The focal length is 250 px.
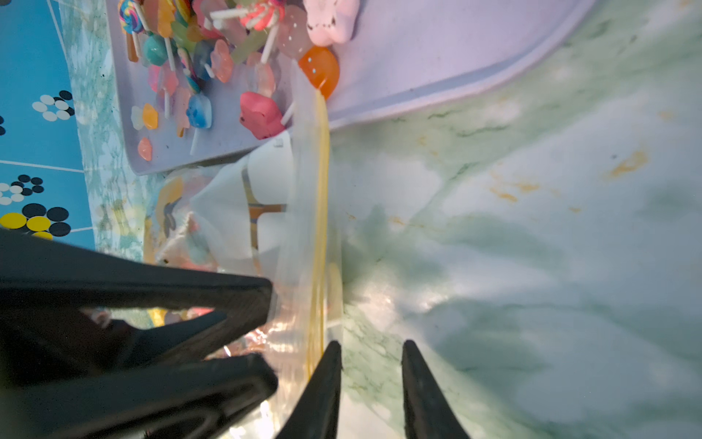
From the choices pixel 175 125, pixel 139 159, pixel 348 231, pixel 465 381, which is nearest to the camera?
pixel 465 381

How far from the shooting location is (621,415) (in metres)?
0.07

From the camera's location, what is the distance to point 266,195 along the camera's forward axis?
0.321ft

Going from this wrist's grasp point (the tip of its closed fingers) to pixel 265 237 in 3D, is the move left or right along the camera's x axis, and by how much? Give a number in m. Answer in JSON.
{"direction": "left", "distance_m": 0.041}

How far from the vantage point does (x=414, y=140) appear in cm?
9.8

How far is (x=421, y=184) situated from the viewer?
0.324 feet

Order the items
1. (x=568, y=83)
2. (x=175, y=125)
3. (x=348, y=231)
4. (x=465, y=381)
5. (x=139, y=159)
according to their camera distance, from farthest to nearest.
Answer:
(x=139, y=159), (x=175, y=125), (x=348, y=231), (x=465, y=381), (x=568, y=83)

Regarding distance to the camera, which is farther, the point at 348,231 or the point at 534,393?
the point at 348,231

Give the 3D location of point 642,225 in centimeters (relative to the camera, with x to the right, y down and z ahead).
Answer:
(7.5, 0.3, 6.6)

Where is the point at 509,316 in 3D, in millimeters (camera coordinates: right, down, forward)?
(51, 33, 86)

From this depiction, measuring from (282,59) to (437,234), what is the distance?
11.7cm

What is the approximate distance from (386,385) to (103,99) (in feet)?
1.61

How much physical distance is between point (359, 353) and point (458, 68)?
0.12m

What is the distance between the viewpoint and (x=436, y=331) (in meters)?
0.10

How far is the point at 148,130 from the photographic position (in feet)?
0.80

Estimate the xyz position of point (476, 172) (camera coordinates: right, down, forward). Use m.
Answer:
(0.040, -0.014, 0.087)

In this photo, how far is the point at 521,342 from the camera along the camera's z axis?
8.4 centimetres

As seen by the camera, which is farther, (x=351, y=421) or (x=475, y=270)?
(x=351, y=421)

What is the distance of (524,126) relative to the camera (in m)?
0.08

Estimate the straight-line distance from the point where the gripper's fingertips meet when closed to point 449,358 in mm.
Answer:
34

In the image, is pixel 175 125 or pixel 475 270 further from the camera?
pixel 175 125

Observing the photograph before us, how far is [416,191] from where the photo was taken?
3.94 inches

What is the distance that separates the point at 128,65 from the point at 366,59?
1.001 feet

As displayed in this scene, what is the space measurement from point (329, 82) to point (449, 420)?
0.12 m

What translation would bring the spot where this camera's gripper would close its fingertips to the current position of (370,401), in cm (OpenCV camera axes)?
(0.3, 3.7, 2.7)

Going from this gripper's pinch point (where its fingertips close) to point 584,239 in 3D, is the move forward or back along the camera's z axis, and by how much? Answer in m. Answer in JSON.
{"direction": "back", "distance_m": 0.022}
